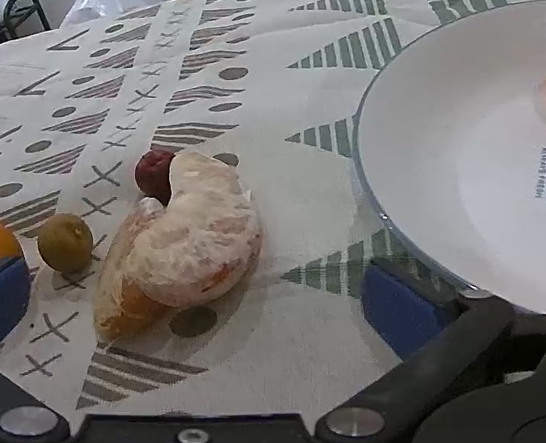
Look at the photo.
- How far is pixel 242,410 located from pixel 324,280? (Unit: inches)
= 2.4
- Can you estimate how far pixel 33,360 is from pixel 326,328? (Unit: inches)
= 4.7
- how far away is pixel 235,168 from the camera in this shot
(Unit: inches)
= 10.9
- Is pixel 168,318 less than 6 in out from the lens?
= No.
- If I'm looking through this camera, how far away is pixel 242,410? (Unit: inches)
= 7.2
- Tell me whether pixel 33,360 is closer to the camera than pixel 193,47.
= Yes.
